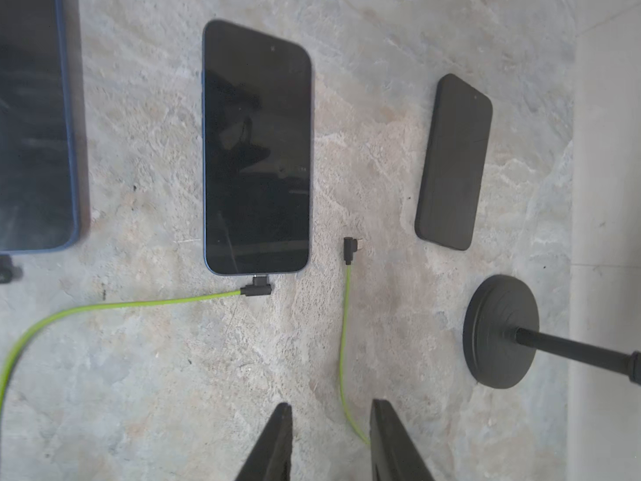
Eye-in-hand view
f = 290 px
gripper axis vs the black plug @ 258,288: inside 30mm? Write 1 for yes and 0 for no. 0
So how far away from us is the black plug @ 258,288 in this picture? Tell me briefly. About 202mm from the camera.
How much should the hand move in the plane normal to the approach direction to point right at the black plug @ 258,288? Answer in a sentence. You'd move 55mm to the left and 27mm down.
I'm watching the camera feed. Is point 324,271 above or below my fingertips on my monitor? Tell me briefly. In the picture, point 324,271 is above the fingertips.
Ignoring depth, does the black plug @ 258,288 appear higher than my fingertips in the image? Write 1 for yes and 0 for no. 1.
